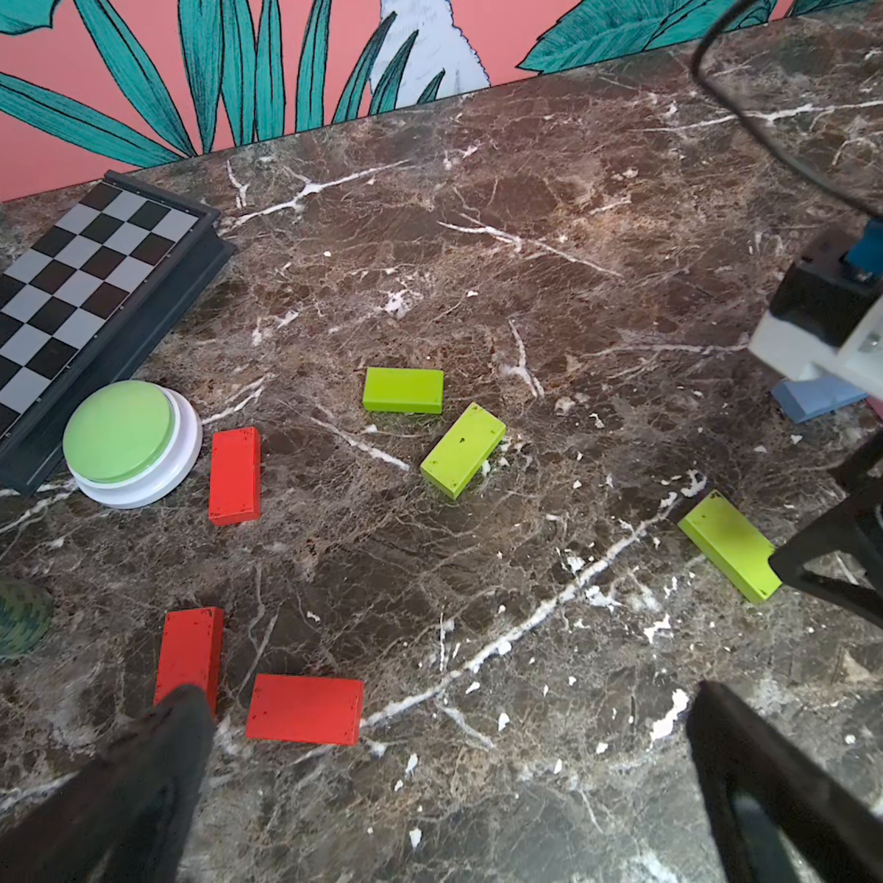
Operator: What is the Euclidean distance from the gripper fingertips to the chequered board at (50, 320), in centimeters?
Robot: 43 cm
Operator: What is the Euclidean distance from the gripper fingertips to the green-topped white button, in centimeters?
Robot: 32 cm
